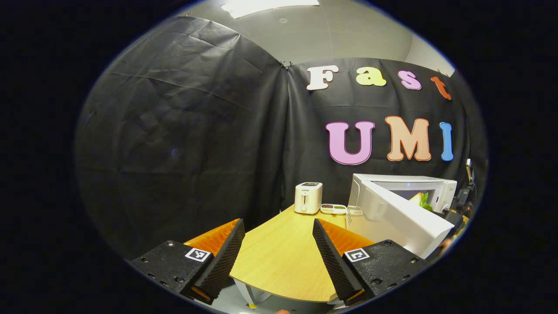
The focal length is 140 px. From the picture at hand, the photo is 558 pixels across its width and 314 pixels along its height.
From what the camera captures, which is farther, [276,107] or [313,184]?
[276,107]

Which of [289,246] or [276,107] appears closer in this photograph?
[289,246]

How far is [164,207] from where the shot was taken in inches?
12.52

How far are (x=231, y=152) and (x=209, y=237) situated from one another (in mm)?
528

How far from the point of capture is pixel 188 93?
394 mm

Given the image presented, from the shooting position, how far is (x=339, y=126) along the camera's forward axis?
809 millimetres

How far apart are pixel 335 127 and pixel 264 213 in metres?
0.755

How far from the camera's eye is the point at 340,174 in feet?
2.650

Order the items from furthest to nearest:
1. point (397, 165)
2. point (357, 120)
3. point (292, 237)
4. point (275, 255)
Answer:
1. point (357, 120)
2. point (397, 165)
3. point (292, 237)
4. point (275, 255)

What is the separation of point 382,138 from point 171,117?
1.020 meters

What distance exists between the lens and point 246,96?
2.168 ft

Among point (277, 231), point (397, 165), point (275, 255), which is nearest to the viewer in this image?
point (275, 255)

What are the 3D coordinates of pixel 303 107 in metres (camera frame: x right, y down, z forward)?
(0.186, -0.432, 0.957)

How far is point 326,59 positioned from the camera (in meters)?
0.873

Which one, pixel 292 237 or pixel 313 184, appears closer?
pixel 292 237

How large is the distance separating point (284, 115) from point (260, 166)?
482 millimetres

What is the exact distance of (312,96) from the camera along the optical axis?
921mm

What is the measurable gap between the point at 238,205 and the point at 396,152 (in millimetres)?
913

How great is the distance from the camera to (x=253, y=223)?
0.694 m

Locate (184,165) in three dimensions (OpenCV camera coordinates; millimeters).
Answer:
(-324, 24, 403)

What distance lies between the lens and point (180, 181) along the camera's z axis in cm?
38.7

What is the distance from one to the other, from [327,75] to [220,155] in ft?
3.348

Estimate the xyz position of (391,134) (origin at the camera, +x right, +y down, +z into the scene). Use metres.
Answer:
(0.662, -0.162, 0.605)
